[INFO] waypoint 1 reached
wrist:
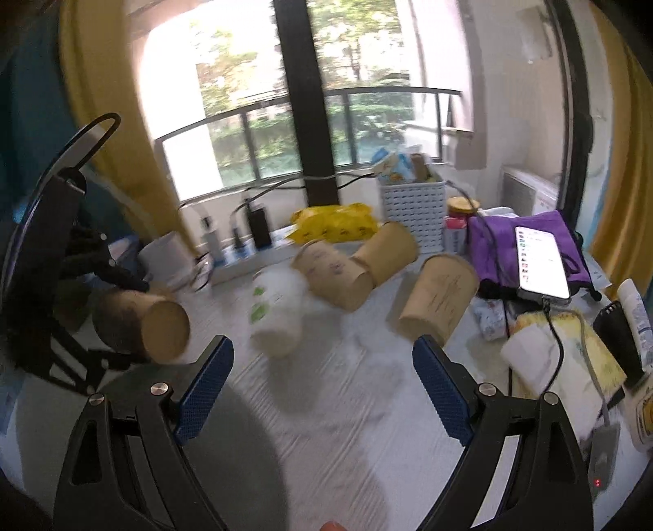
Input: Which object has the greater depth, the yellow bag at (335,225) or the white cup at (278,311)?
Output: The yellow bag.
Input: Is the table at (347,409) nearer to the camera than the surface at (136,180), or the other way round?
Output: The table at (347,409).
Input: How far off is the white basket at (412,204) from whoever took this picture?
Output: 0.329 m.
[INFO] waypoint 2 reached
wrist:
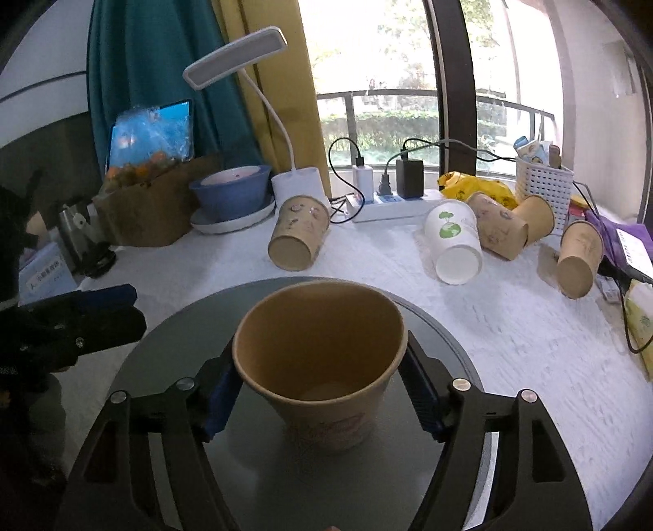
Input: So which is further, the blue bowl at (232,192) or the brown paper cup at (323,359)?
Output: The blue bowl.
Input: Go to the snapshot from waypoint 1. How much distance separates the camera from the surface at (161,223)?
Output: 0.410 m.
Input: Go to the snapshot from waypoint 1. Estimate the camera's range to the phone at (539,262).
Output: 0.235 m.
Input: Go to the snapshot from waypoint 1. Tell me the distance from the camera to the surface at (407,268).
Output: 0.347 m.
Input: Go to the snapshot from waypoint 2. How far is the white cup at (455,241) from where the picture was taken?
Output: 0.218 m.
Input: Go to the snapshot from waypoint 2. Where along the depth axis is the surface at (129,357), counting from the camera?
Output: 0.190 m.
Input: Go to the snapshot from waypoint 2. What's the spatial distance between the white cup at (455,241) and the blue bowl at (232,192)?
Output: 0.343 m.
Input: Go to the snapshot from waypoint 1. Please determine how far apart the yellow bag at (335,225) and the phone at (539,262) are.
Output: 0.302 m.
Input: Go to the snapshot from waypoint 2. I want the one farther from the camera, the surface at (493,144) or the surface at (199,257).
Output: The surface at (493,144).
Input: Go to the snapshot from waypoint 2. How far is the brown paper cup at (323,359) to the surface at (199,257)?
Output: 0.297 m.
